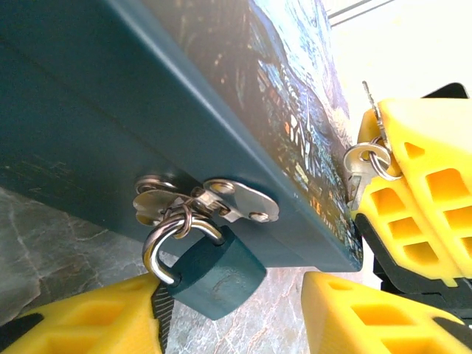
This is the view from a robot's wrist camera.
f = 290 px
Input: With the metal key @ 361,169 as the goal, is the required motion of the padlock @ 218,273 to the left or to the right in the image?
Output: Right.
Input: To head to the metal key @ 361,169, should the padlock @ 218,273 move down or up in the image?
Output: Up.
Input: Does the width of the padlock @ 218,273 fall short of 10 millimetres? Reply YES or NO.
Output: NO.
